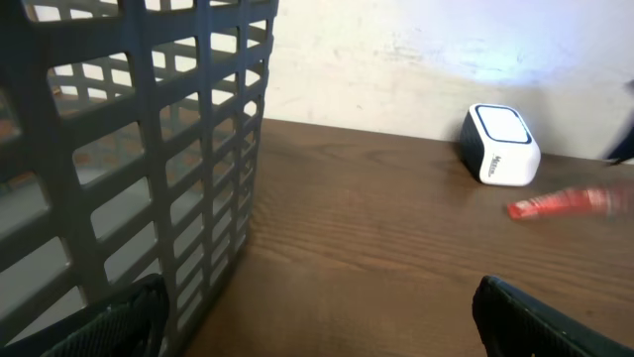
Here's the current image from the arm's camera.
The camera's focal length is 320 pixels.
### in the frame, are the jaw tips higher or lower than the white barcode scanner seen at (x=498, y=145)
lower

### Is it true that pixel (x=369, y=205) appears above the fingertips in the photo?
yes

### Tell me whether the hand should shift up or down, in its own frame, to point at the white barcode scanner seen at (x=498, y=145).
down

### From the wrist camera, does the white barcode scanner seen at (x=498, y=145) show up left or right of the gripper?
right

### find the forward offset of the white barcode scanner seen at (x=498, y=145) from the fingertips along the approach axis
14.1 inches

